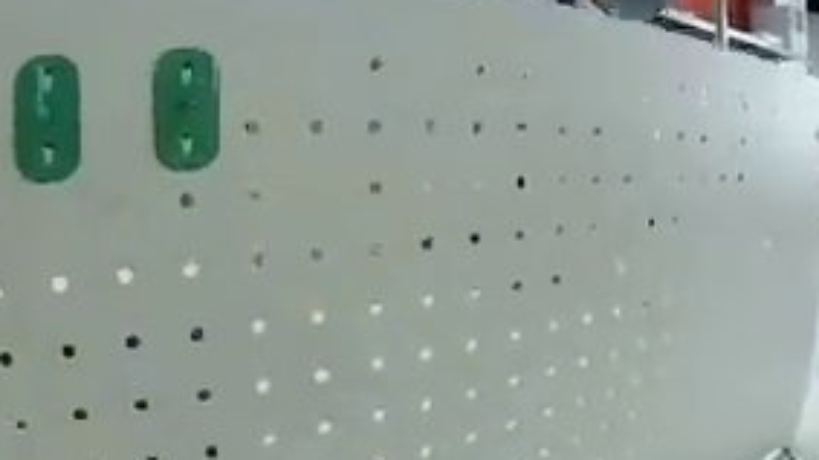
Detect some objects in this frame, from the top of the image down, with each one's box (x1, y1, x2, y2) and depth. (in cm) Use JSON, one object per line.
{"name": "green plastic hook", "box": [153, 46, 220, 171], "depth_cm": 20.3}
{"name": "green plastic hook", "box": [12, 55, 81, 185], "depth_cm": 17.5}

